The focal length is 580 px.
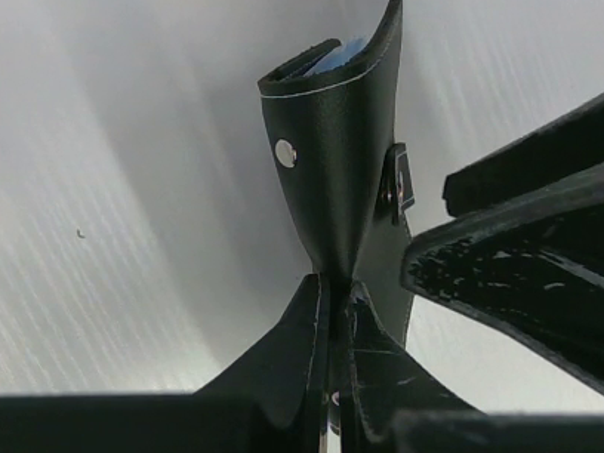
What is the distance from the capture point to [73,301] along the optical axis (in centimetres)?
18.7

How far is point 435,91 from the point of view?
22.4 cm

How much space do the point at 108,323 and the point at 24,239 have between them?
37 millimetres

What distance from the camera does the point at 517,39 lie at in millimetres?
235

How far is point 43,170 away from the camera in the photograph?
182 millimetres

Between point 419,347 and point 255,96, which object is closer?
point 255,96

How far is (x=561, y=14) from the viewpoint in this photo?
0.242 meters

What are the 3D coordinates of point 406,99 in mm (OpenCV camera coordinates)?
(40, -49, 220)

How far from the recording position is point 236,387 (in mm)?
81

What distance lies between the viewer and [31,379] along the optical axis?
18.5cm

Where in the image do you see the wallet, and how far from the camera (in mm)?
(336, 148), 125 mm

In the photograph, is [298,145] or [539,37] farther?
[539,37]

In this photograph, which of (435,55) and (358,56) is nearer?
(358,56)

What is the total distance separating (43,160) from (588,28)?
22.7cm

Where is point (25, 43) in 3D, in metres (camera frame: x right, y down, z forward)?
(-0.084, -0.055, 0.177)

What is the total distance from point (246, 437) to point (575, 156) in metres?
0.140

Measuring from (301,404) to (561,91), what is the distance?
0.221m

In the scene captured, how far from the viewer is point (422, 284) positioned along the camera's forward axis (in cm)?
13.8
